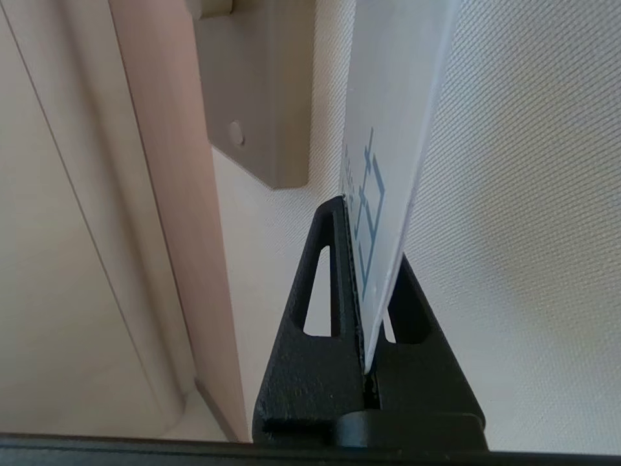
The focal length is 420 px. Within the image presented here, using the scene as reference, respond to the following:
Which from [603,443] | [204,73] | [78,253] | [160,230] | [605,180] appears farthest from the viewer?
[160,230]

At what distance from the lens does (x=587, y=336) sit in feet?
0.448

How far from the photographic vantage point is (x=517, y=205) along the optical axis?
5.45 inches

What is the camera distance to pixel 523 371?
0.161 m

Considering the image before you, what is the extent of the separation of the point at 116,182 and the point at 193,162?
0.668ft

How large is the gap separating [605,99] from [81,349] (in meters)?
0.783

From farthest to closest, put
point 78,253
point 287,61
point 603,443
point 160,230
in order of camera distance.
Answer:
point 160,230, point 78,253, point 287,61, point 603,443

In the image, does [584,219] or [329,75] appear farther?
[329,75]

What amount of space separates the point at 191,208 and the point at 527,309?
1.538 feet

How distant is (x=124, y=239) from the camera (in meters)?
0.656

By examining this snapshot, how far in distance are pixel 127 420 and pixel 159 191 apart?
52.2cm

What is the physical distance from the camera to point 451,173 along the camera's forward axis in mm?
154

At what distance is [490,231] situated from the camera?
0.150m

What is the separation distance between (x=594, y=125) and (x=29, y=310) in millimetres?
705

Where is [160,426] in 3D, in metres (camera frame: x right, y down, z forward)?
(-0.344, 0.441, 0.943)

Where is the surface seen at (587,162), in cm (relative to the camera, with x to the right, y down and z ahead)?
(7.8, -2.0, 11.7)

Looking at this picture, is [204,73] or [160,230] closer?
[204,73]

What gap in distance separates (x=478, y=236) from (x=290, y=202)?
12.6 centimetres

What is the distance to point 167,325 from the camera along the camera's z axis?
2.752ft

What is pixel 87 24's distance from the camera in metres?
0.505

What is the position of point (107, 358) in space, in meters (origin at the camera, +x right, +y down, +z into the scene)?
(-0.367, 0.225, 0.743)

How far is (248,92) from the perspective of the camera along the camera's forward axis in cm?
20.6
